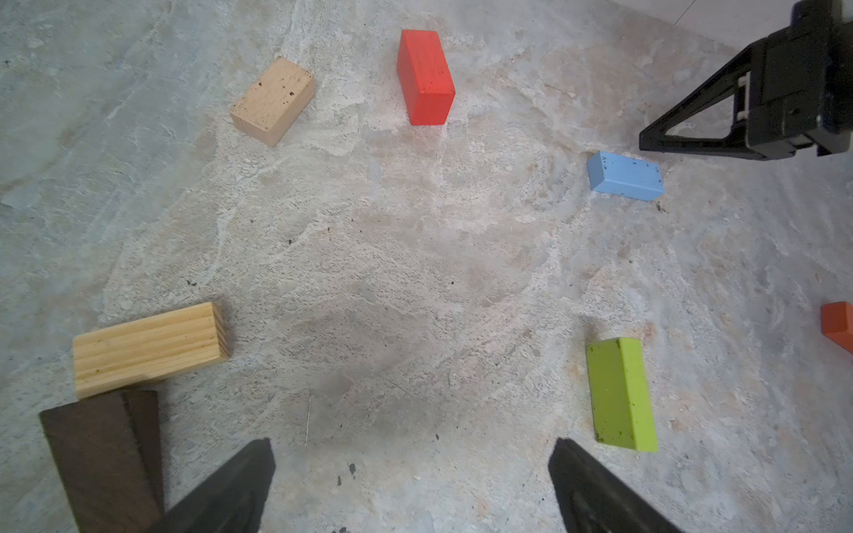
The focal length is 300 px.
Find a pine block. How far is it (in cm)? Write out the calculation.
Location: (148, 348)
Endpoints: (139, 319), (155, 380)
Size in the image = √((155 - 139)² + (380 - 319)²) = 63 px
Physical size ≈ 3.0 cm
Distance = focal length × physical size / size in the image = 300 × 3.0 / 63 = 14.3 cm
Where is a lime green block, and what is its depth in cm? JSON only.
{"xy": [621, 392], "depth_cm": 18.1}
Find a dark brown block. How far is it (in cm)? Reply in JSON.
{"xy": [101, 461], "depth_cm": 13.0}
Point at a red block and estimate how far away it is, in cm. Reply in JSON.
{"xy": [425, 76], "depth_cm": 22.0}
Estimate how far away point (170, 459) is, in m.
0.148
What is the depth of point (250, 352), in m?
0.169
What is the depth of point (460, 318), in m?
0.201
